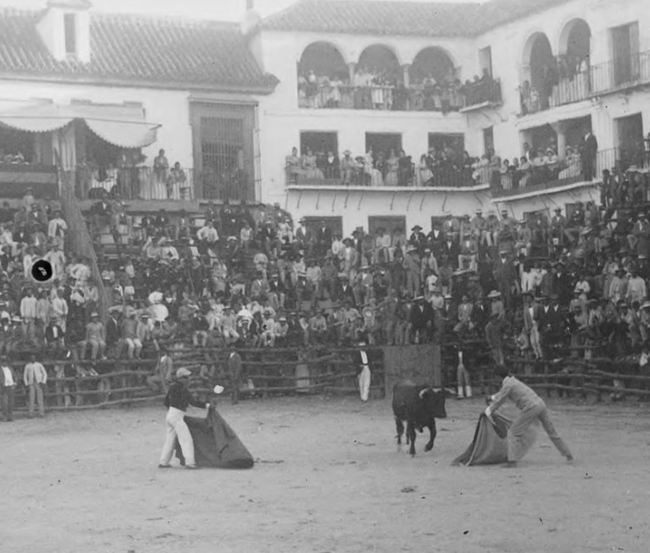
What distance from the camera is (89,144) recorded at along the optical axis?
3991 cm

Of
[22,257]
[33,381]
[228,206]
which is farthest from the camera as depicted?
[228,206]

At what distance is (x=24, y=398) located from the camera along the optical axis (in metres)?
27.2

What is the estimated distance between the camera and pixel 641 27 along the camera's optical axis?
38.2m

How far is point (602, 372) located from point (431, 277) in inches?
287

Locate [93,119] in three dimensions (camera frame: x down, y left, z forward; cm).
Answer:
(-453, 666, 3825)

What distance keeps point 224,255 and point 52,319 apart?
7402mm

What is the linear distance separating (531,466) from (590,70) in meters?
25.3

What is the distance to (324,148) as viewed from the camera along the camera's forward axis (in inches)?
1732

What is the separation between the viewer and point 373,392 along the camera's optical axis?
3011cm

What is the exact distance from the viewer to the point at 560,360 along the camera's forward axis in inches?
1094

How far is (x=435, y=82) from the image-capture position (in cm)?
4556

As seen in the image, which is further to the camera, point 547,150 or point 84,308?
point 547,150

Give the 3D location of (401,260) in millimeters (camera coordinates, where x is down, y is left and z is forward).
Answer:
(-410, -1964, 33999)

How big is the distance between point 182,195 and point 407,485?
25.7 m

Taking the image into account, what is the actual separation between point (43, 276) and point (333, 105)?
15.7 meters

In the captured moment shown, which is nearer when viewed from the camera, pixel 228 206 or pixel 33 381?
pixel 33 381

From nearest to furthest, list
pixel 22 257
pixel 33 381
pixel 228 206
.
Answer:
1. pixel 33 381
2. pixel 22 257
3. pixel 228 206

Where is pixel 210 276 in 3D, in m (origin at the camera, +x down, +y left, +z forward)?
(0.00, 2.88, 33.44)

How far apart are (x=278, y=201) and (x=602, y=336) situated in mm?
17215

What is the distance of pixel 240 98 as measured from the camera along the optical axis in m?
42.5

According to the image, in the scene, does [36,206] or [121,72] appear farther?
[121,72]

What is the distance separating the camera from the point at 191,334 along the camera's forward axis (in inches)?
1181
